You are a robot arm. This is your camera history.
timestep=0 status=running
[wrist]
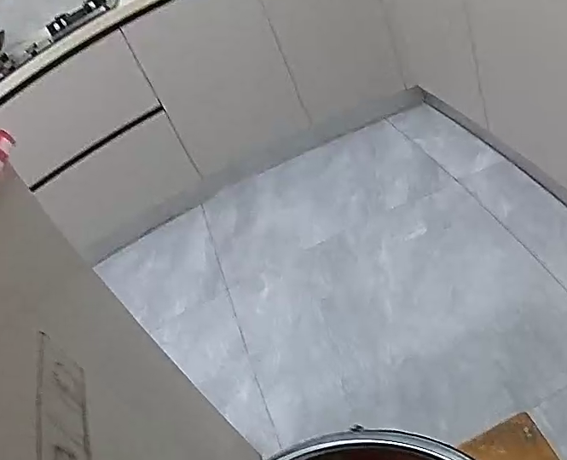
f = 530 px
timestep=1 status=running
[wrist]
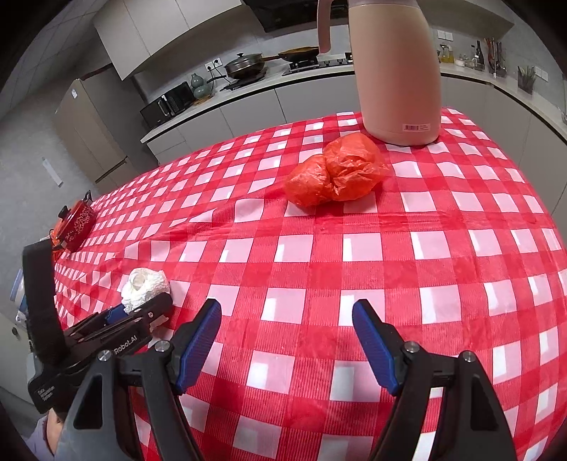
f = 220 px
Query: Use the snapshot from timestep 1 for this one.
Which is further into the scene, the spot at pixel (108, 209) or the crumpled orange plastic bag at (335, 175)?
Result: The spot at pixel (108, 209).
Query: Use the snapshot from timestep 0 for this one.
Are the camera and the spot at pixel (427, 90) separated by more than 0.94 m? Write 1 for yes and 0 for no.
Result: 1
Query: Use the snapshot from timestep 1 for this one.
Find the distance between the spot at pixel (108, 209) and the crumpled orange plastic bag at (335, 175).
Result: 0.67 m.
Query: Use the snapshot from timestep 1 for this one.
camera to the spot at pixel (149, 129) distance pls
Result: 1.72 m.
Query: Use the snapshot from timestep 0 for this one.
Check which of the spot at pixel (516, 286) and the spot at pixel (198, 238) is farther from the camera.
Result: The spot at pixel (198, 238).
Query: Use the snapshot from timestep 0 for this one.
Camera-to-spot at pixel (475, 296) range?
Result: 1.20 m.
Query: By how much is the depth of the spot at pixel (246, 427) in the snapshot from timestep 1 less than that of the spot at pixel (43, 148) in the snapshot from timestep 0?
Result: 1.54 m.
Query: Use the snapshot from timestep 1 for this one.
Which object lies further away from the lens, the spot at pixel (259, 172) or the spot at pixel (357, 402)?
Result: The spot at pixel (259, 172).
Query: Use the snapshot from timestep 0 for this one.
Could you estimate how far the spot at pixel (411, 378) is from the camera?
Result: 1.10 m.
